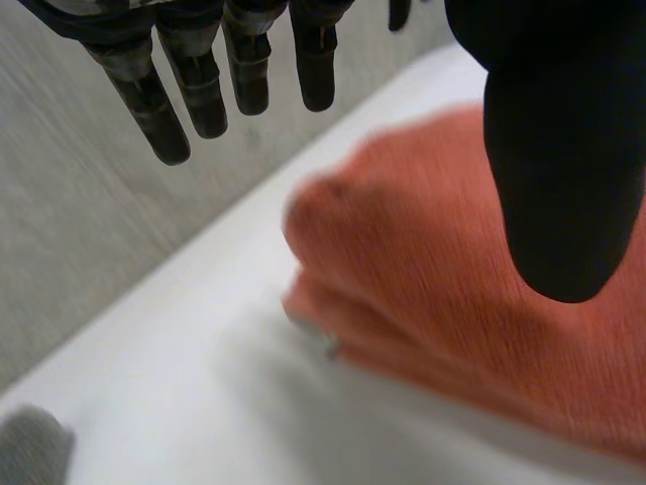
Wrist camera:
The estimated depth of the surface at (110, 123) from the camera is 51.9 cm.
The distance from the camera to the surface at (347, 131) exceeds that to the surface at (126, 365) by 28.0 cm.
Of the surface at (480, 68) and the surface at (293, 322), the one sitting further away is the surface at (480, 68).
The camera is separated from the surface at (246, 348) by 28.1 cm.
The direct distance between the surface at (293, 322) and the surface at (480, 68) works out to 46.1 cm.
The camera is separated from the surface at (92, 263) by 52.2 cm.
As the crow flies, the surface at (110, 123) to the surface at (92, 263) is 18.6 cm.
